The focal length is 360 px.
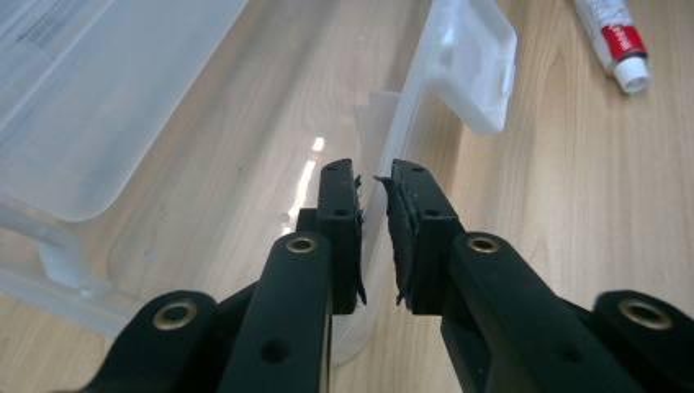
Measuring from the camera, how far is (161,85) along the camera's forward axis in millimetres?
297

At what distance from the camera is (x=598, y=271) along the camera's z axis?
0.583 feet

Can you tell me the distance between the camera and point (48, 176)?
0.870ft

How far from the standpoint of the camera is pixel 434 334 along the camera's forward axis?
0.176 metres

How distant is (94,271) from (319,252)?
0.720ft

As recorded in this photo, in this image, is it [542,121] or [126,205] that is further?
[126,205]

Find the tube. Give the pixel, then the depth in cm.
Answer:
(614, 41), 22.0 cm

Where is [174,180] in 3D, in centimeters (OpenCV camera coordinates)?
(-12.0, -1.0, 24.7)

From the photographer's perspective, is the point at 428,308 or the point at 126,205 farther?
the point at 126,205

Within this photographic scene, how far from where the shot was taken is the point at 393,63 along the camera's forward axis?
0.267 m

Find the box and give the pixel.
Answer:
[385, 210]

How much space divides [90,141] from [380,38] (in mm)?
244

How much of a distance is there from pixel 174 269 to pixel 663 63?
1.109 ft

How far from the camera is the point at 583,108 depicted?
0.222 meters

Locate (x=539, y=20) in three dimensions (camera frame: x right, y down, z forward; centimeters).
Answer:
(14.6, -13.2, 26.4)

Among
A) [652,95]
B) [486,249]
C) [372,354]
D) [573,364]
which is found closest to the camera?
[573,364]

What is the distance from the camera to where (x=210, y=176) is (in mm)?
244

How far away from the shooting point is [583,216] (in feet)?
0.627
